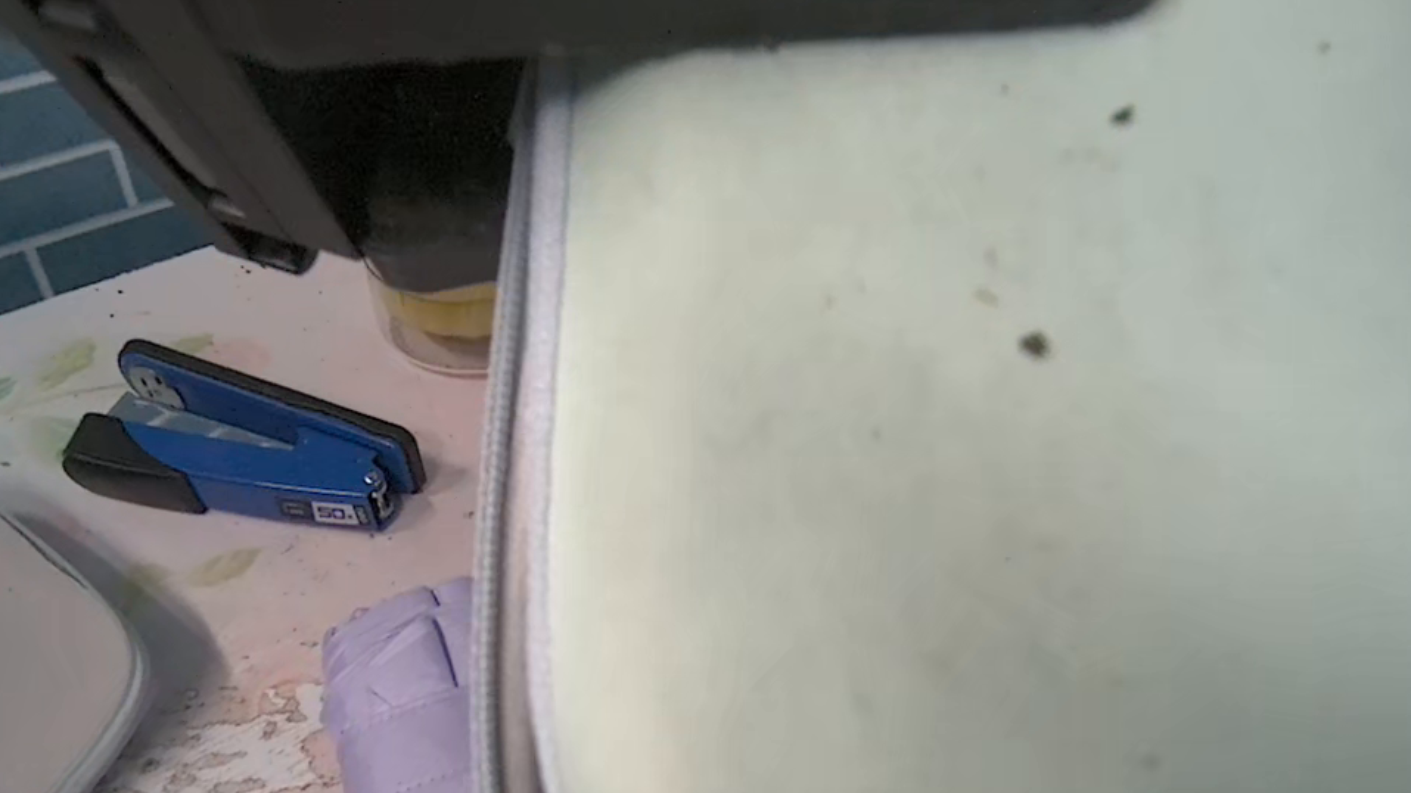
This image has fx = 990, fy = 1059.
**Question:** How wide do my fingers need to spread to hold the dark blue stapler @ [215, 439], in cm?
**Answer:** about 5.5 cm

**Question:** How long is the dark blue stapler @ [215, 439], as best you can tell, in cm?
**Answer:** about 14.3 cm

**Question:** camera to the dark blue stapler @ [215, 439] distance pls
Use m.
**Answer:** about 0.440 m

